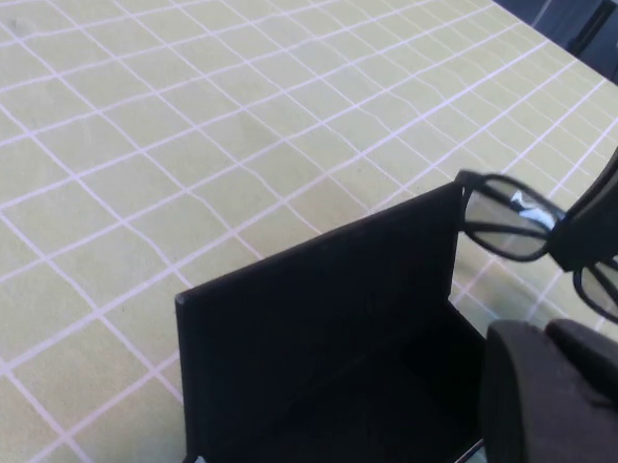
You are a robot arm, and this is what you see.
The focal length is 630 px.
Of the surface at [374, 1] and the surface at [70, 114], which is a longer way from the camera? the surface at [374, 1]
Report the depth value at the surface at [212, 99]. 19.5 inches
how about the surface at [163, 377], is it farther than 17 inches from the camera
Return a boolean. false
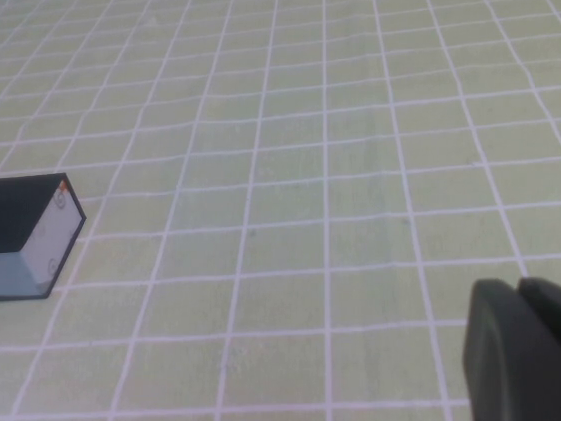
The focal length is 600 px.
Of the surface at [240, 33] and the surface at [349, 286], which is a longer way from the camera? the surface at [240, 33]
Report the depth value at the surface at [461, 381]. 10.5 inches
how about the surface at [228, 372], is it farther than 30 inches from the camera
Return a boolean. false
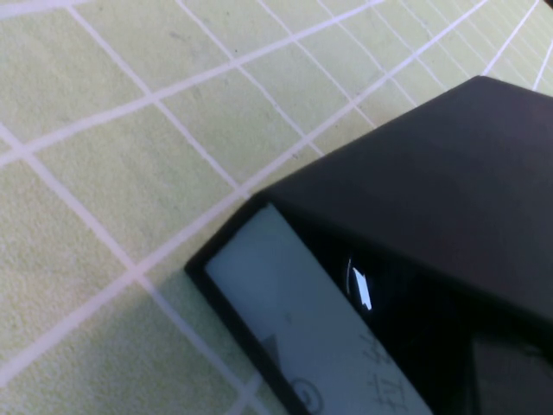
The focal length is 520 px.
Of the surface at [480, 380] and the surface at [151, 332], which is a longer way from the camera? the surface at [151, 332]
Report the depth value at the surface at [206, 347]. 5.1 inches
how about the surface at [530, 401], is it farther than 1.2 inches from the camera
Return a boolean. true
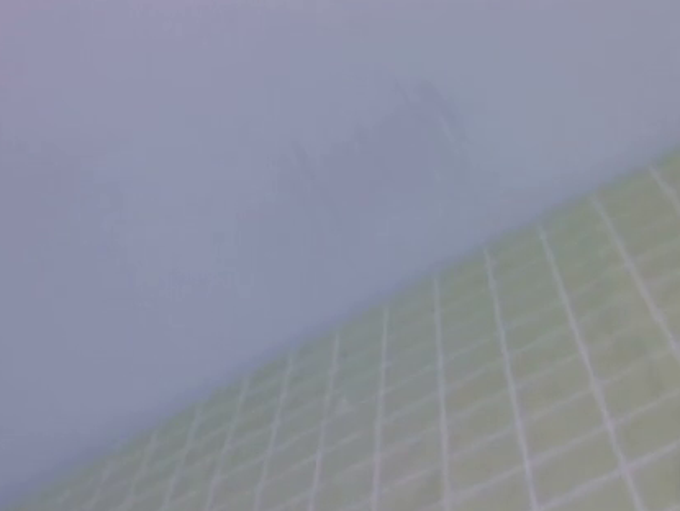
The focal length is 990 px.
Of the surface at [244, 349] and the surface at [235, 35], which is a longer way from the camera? the surface at [244, 349]
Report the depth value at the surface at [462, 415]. 24.6 inches
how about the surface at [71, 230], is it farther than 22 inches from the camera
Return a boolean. true
